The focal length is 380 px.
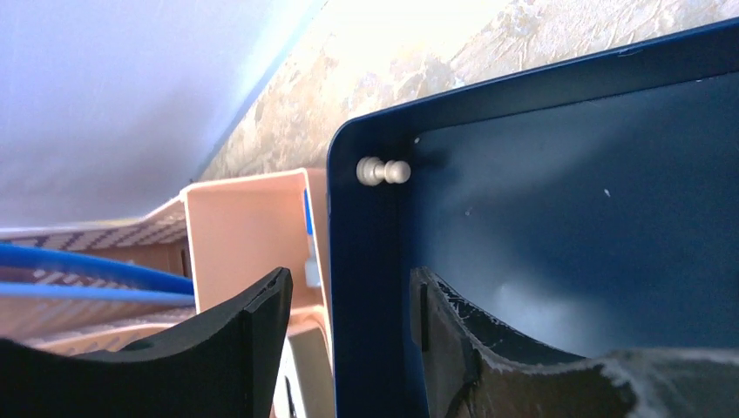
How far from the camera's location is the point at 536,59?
0.17 meters

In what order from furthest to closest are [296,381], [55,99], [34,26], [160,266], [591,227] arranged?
[160,266], [55,99], [34,26], [296,381], [591,227]

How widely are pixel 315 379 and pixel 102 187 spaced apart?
0.35 meters

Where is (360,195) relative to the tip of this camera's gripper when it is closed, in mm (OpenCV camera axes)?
(0, -34, 51)

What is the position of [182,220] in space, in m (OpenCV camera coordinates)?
(-0.150, 0.006, 0.290)

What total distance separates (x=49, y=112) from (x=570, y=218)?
15.56 inches

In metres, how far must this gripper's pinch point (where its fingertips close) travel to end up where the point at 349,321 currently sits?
0.05

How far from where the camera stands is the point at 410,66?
0.719 feet

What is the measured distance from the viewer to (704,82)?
13.0cm

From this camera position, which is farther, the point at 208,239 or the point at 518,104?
the point at 208,239

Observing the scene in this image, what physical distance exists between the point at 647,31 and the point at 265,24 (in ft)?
0.88

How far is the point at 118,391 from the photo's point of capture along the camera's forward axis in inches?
1.85

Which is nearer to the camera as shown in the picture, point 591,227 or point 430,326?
point 430,326

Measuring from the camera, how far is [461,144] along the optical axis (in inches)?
7.71

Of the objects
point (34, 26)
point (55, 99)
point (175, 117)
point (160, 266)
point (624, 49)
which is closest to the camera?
point (624, 49)

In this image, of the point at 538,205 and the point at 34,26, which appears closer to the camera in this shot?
the point at 538,205

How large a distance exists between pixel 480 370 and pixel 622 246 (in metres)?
0.12

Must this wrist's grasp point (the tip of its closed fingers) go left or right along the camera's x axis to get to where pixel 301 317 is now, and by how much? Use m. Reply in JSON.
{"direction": "left", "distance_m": 0.037}

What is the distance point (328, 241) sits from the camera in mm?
183

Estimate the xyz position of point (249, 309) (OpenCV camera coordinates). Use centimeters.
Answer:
(-3.2, 2.5, 9.7)

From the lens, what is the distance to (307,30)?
28.3cm

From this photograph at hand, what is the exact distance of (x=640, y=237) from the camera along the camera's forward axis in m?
0.14

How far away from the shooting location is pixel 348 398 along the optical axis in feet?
0.63

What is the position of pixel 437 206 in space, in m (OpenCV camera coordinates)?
(0.035, -0.003, 0.207)

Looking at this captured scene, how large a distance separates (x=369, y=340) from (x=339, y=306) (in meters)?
0.03

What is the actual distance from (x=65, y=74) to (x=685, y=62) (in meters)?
0.38

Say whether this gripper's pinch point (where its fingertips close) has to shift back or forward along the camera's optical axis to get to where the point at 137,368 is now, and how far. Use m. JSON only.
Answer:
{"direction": "back", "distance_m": 0.100}
